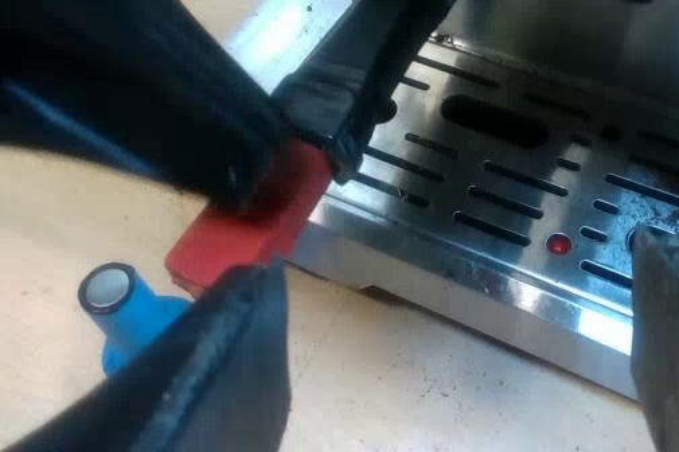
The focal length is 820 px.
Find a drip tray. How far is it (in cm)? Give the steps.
Location: (498, 199)
Opposite edges: (556, 362), (650, 106)
Size in the image = √((650 − 556)² + (362 − 106)²) = 273 px
True size ≈ 13.2 cm
Distance = focal length × true size ÷ size in the image = 820 × 13.2 ÷ 273 = 39.6 cm
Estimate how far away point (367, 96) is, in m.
0.246
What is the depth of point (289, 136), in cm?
23.4
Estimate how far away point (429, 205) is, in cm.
37.3
